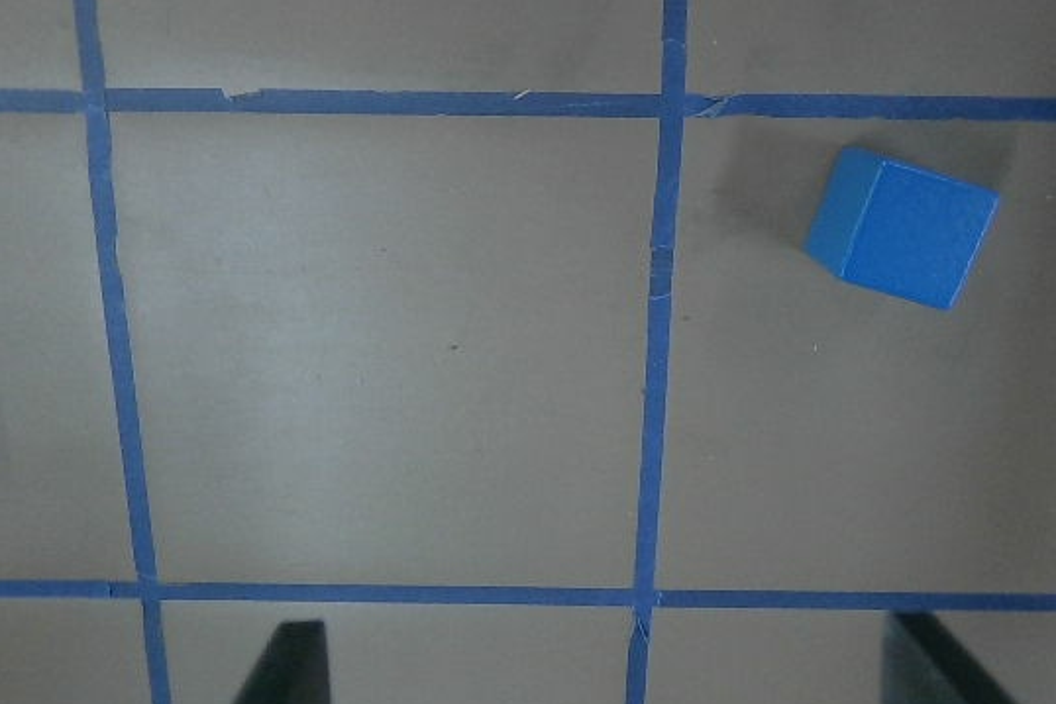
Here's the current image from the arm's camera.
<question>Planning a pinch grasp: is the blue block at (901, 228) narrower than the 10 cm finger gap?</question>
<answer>yes</answer>
